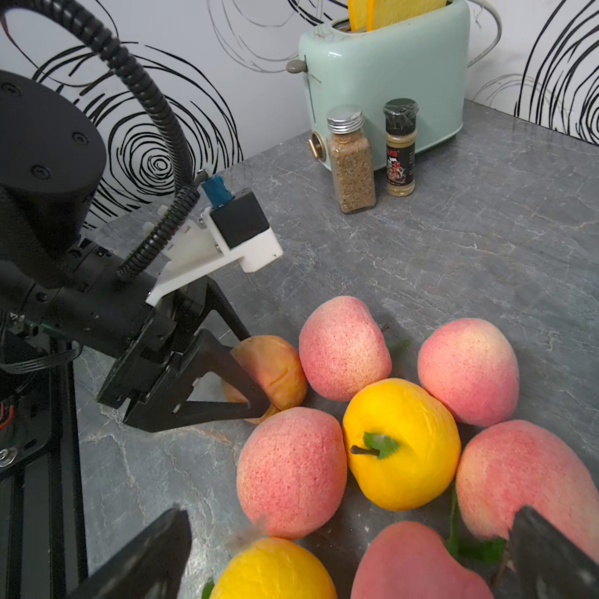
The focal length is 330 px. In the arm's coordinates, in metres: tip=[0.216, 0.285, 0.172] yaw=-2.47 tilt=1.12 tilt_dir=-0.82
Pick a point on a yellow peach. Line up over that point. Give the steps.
Yellow peach: pixel (275, 570)
Going straight down, the gripper lands at: (383, 529)
Gap right in the image ≈ -0.054 m
Gap up in the image ≈ -0.018 m
Image right, in the arm's axes = (cos(yaw), sin(yaw)) = (cos(-2.47), sin(-2.47)) = (-0.783, -0.622)
Image up, in the arm's axes = (-sin(yaw), cos(yaw)) = (0.622, -0.783)
Move = gap right × image right + gap up × image up = -0.054 × (-0.783, -0.622) + (-0.018) × (0.622, -0.783) = (0.031, 0.048) m
Goal = tip + move = (0.216, 0.285) + (0.031, 0.048) = (0.247, 0.333) m
Distance to move = √(0.031² + 0.048²) = 0.057 m
Already lined up (within 0.02 m)? 0.057 ≥ 0.02, so no
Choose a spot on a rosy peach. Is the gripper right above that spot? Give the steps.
Rosy peach: pixel (414, 565)
Going straight down, the gripper lands at: (383, 529)
Gap right in the image ≈ 0.016 m
Gap up in the image ≈ -0.015 m
Image right, in the arm's axes = (cos(yaw), sin(yaw)) = (cos(-2.47), sin(-2.47)) = (-0.783, -0.622)
Image up, in the arm's axes = (-sin(yaw), cos(yaw)) = (0.622, -0.783)
Move = gap right × image right + gap up × image up = 0.016 × (-0.783, -0.622) + (-0.015) × (0.622, -0.783) = (-0.022, 0.002) m
Goal = tip + move = (0.216, 0.285) + (-0.022, 0.002) = (0.194, 0.287) m
Distance to move = √((-0.022)² + 0.002²) = 0.022 m
Lined up (within 0.02 m)? 0.022 ≥ 0.02, so no
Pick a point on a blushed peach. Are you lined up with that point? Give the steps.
Blushed peach: pixel (528, 476)
Going straight down, the gripper lands at: (383, 529)
Gap right in the image ≈ 0.079 m
Gap up in the image ≈ 0.020 m
Image right, in the arm's axes = (cos(yaw), sin(yaw)) = (cos(-2.47), sin(-2.47)) = (-0.783, -0.622)
Image up, in the arm's axes = (-sin(yaw), cos(yaw)) = (0.622, -0.783)
Move = gap right × image right + gap up × image up = 0.079 × (-0.783, -0.622) + 0.020 × (0.622, -0.783) = (-0.049, -0.065) m
Goal = tip + move = (0.216, 0.285) + (-0.049, -0.065) = (0.167, 0.220) m
Distance to move = √((-0.049)² + (-0.065)²) = 0.081 m
Lined up (within 0.02 m)? 0.081 ≥ 0.02, so no
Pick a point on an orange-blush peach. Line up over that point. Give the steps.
Orange-blush peach: pixel (275, 365)
Going straight down, the gripper lands at: (383, 529)
Gap right in the image ≈ -0.079 m
Gap up in the image ≈ 0.101 m
Image right, in the arm's axes = (cos(yaw), sin(yaw)) = (cos(-2.47), sin(-2.47)) = (-0.783, -0.622)
Image up, in the arm's axes = (-sin(yaw), cos(yaw)) = (0.622, -0.783)
Move = gap right × image right + gap up × image up = -0.079 × (-0.783, -0.622) + 0.101 × (0.622, -0.783) = (0.125, -0.030) m
Goal = tip + move = (0.216, 0.285) + (0.125, -0.030) = (0.341, 0.255) m
Distance to move = √(0.125² + (-0.030)²) = 0.129 m
Already lined up (within 0.02 m)? 0.129 ≥ 0.02, so no
